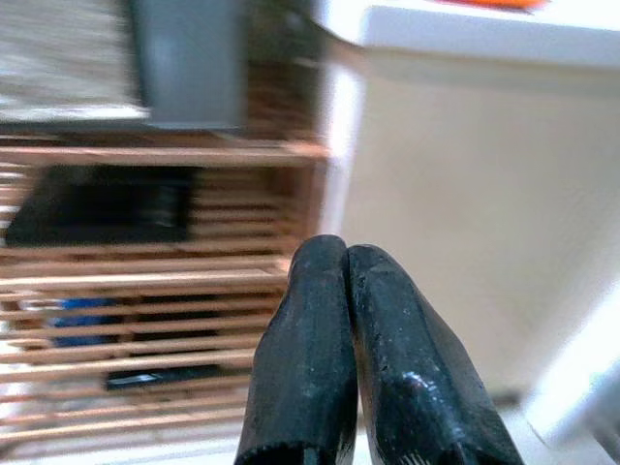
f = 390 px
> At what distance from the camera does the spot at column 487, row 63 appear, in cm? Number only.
38.9
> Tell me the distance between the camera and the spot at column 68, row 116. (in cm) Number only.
40.4
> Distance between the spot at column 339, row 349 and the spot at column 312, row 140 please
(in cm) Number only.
45.1
